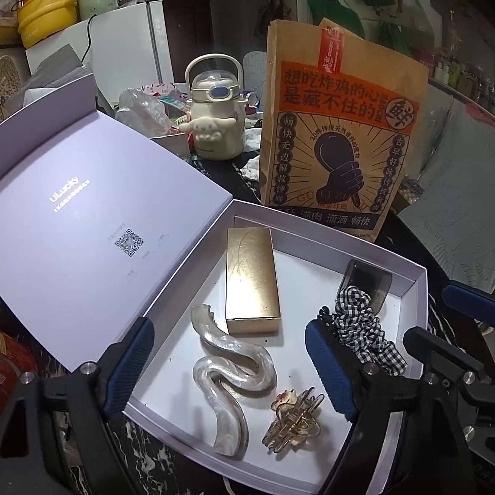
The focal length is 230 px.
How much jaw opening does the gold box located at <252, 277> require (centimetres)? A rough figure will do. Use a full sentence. Side to side, the width of the gold box located at <252, 277> is about 4 cm.
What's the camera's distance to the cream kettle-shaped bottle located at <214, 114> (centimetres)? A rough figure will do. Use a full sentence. The cream kettle-shaped bottle located at <214, 114> lies at roughly 31 cm from the camera.
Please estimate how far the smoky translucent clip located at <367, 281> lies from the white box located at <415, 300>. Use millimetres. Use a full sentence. As the crow flies, the smoky translucent clip located at <367, 281> to the white box located at <415, 300> is 62 mm.
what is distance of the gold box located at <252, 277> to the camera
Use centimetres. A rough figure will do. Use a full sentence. The gold box located at <252, 277> has a depth from the camera of 20 cm.
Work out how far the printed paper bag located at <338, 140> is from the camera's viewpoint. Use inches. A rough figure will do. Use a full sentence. The distance from the camera to the printed paper bag located at <338, 140> is 7 in.
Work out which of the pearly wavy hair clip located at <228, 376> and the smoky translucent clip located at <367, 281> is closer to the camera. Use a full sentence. Of the smoky translucent clip located at <367, 281> and the pearly wavy hair clip located at <228, 376>, the one nearer the lens is the pearly wavy hair clip.
